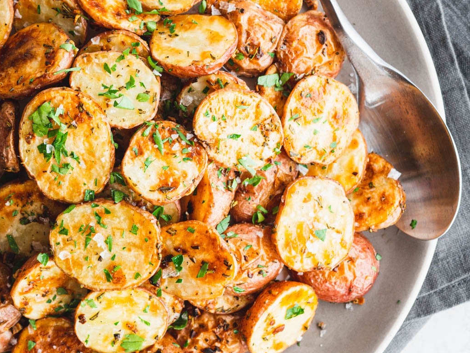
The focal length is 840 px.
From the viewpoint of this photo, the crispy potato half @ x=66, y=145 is 369 mm away.
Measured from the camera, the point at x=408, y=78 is 421 mm away.
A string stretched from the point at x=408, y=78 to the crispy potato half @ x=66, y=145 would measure 174 mm.
